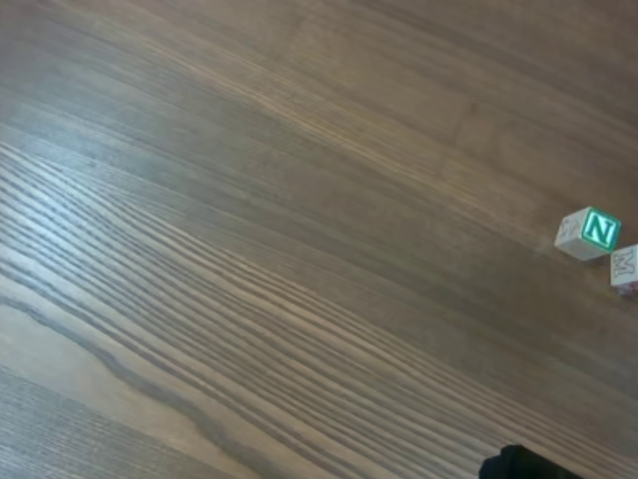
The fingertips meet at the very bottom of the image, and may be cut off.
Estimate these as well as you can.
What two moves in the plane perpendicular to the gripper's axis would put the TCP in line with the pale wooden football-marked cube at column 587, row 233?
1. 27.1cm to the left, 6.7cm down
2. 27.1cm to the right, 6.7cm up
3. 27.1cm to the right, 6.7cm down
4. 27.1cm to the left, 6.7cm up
3.
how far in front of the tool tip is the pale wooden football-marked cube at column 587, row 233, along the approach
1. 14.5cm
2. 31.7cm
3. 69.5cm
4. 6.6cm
2.
